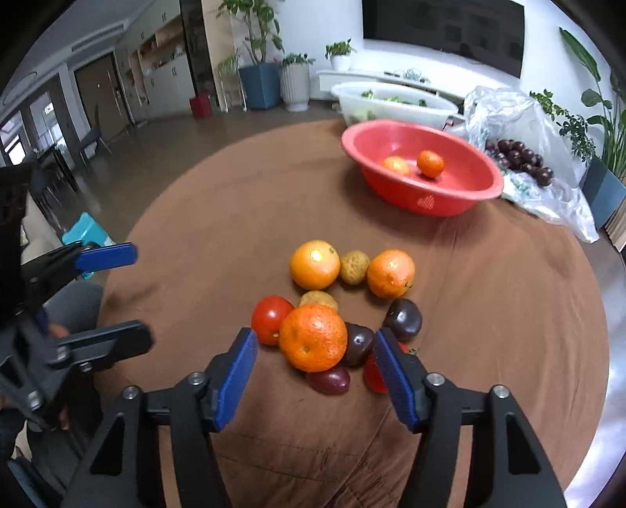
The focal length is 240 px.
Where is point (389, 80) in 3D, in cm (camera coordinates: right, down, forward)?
(59.8, -150.3, 138.0)

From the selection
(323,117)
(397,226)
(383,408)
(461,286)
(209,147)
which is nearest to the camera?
(383,408)

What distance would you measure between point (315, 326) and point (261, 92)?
101.58 inches

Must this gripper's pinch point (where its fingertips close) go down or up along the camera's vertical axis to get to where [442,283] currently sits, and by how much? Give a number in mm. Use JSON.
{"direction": "up", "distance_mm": 26}

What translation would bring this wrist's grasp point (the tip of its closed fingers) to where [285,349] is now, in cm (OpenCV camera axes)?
(-1.7, 0.7, -0.3)

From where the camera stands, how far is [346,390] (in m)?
0.134

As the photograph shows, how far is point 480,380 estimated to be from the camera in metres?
0.131

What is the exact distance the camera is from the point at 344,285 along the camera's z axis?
190 mm

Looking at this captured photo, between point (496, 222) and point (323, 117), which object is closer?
point (496, 222)

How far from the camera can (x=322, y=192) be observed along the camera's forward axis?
0.877 ft

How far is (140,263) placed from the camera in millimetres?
218

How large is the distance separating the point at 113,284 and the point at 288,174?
0.260 m

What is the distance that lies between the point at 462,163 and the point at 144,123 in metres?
5.161

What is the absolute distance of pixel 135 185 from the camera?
144.2 cm

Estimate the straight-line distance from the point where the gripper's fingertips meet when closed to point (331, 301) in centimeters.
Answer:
3.4

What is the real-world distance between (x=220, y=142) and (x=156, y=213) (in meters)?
1.738

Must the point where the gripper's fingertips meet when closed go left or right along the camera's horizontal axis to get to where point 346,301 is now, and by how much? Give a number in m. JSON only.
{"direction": "right", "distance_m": 0.024}

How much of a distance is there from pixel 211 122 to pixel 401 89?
2.439 m

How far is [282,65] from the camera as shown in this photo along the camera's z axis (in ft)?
5.095

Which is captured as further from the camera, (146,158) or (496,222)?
(146,158)

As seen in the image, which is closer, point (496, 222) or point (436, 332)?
point (436, 332)

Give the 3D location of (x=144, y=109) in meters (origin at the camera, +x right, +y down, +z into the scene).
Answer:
(-3.190, -3.048, 2.871)

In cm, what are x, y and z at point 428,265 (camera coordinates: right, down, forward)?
(10.2, -0.5, 19.7)

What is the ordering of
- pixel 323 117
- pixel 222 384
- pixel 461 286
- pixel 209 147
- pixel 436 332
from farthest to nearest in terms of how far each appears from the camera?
pixel 323 117
pixel 209 147
pixel 461 286
pixel 436 332
pixel 222 384

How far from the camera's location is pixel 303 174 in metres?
0.296

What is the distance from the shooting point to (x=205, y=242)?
0.749ft

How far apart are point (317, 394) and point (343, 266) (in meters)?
0.092
